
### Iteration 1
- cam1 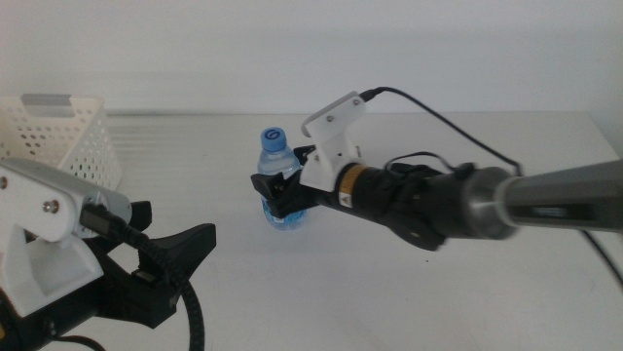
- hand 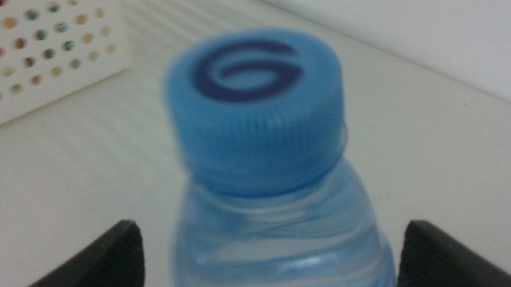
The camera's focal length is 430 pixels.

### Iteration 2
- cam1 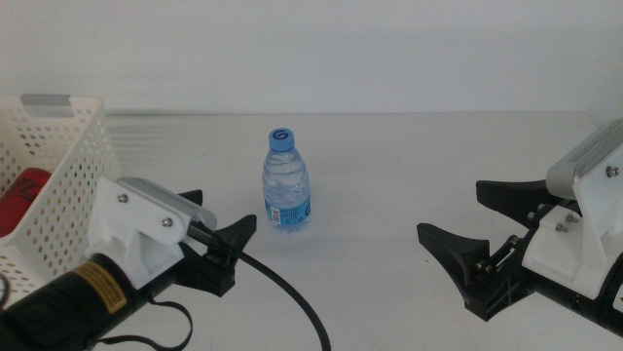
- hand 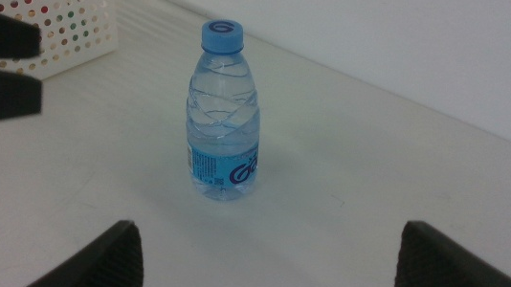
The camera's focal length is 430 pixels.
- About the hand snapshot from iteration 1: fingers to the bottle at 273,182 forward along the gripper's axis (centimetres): 16
